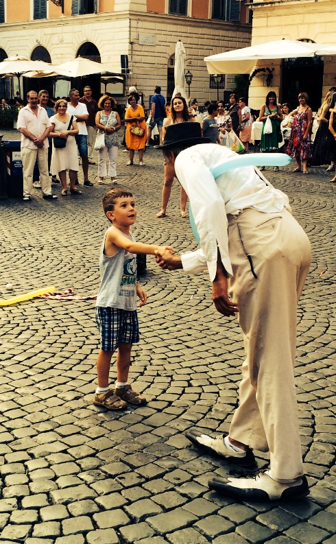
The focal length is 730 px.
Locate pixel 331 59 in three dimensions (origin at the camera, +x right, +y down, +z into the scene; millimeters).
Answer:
(5697, -7405, 25281)

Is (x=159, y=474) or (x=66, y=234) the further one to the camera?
(x=66, y=234)

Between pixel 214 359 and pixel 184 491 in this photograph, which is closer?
pixel 184 491

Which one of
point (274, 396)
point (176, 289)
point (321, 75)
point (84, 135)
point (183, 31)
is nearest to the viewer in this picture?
point (274, 396)

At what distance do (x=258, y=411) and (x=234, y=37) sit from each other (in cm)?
3832

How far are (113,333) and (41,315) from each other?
2.17 metres

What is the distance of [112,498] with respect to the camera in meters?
3.37

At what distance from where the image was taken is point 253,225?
10.6 ft

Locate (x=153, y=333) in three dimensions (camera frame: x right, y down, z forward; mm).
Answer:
(-118, 496, 5832)

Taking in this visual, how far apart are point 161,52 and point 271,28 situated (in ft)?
31.8

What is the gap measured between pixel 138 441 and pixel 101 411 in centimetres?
46

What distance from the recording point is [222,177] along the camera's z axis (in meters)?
3.30

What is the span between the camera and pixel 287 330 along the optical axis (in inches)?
127

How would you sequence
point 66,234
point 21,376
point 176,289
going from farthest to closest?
1. point 66,234
2. point 176,289
3. point 21,376

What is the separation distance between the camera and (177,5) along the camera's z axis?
36969 mm

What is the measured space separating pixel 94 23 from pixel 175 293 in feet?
105

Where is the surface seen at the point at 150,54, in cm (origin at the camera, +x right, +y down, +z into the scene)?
(-86, -1065, 3556)

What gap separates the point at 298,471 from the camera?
10.7 feet

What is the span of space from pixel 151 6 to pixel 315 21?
469 inches

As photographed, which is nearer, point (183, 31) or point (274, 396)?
point (274, 396)

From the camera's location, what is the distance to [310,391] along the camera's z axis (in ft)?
15.2

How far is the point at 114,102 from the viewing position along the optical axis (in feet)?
49.5

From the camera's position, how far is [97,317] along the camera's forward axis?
4.39 m
